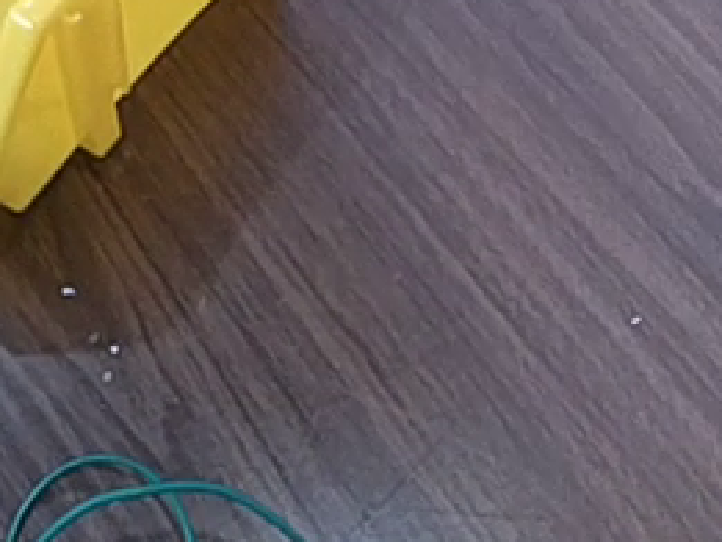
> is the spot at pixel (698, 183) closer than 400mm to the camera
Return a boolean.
true
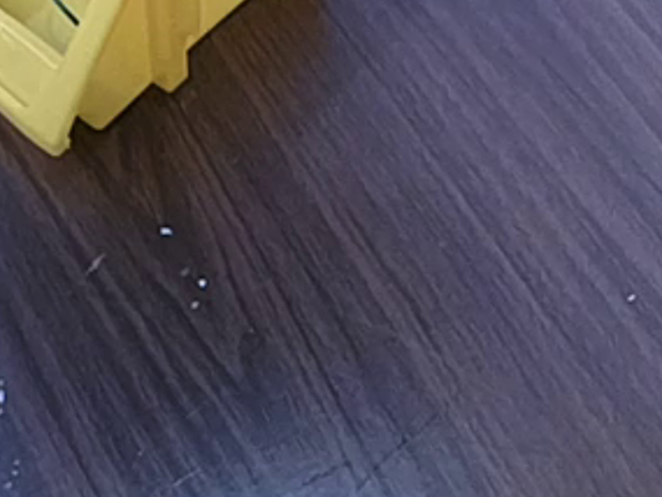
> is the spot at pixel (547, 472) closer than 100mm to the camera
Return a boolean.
false
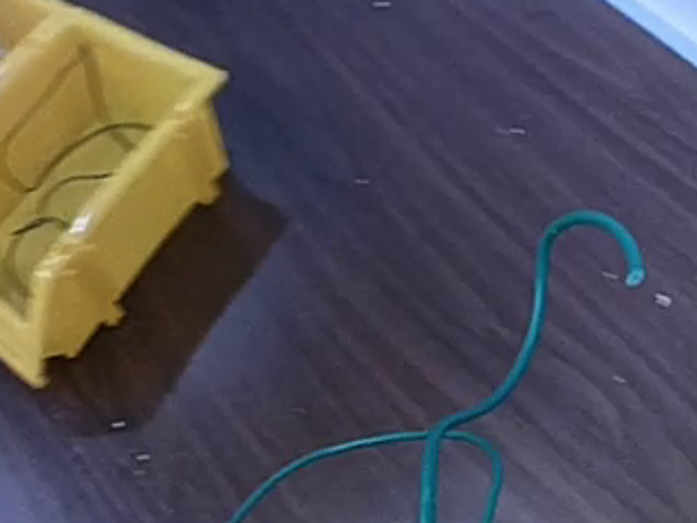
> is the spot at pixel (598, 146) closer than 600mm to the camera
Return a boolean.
true
